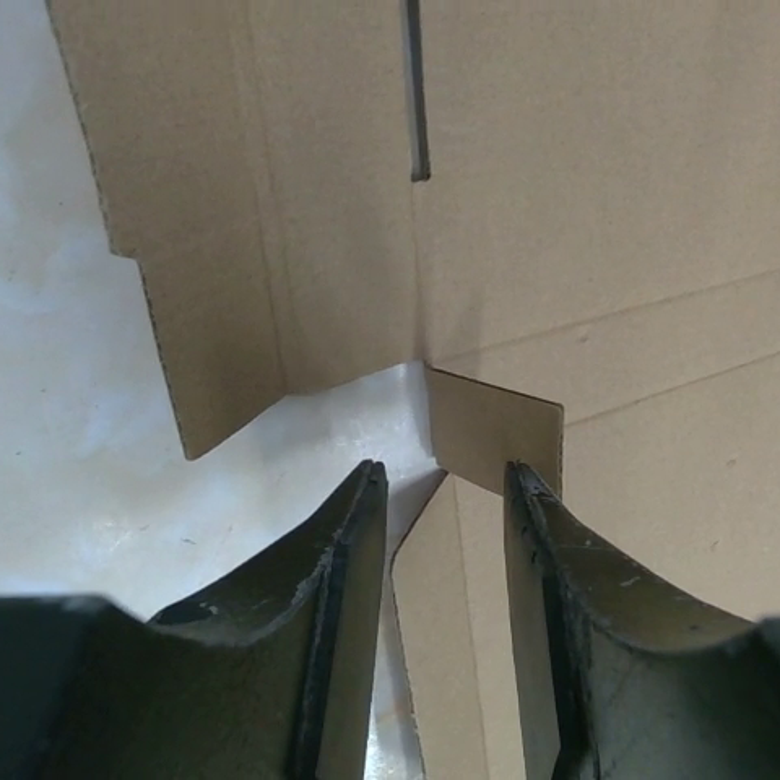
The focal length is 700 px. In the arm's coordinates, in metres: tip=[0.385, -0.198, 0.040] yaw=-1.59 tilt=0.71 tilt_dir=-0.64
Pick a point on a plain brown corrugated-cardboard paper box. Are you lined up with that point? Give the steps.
Plain brown corrugated-cardboard paper box: at (641, 275)
Spot straight below the gripper: (398, 441)
Gap right in the picture ≈ 0.069 m
Gap up in the picture ≈ 0.036 m
Picture right, in the arm's axes = (cos(yaw), sin(yaw)) = (cos(-1.59), sin(-1.59)) = (-0.019, -1.000)
Picture up, in the arm's axes = (-sin(yaw), cos(yaw)) = (1.000, -0.019)
Move = gap right · picture right + gap up · picture up = 0.069 · (-0.019, -1.000) + 0.036 · (1.000, -0.019) = (0.035, -0.070) m
Goal = tip + move = (0.385, -0.198) + (0.035, -0.070) = (0.420, -0.268) m
Distance to move = √(0.035² + (-0.070)²) = 0.078 m
Lined up (within 0.02 m)? 0.078 ≥ 0.02, so no
